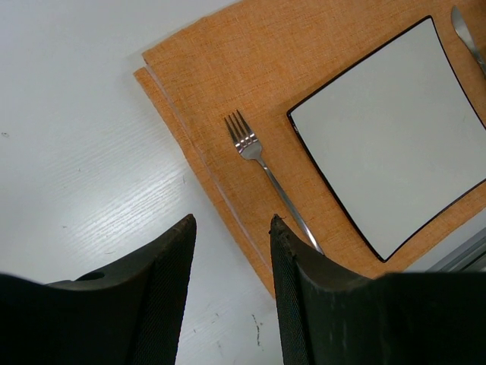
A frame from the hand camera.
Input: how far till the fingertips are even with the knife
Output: Approximately 32.3 centimetres.
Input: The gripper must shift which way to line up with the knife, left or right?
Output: Right.
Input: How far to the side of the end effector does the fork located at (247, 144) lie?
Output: Right: 0.9 centimetres.
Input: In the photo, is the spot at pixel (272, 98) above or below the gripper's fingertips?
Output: Above.
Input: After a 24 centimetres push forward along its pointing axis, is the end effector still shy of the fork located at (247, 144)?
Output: Nope.
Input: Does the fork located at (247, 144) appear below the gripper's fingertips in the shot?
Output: Nope.
